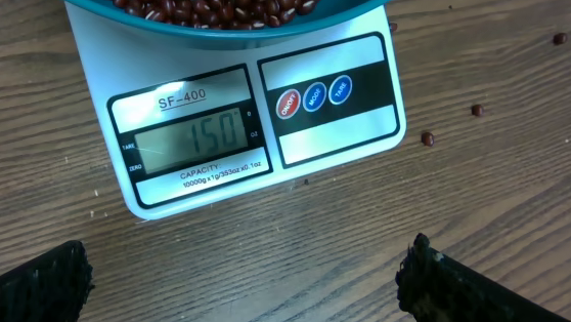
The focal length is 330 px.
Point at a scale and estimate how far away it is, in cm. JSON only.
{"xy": [225, 121], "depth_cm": 16.3}
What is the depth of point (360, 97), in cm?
17.3
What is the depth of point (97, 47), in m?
0.151
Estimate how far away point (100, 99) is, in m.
0.153
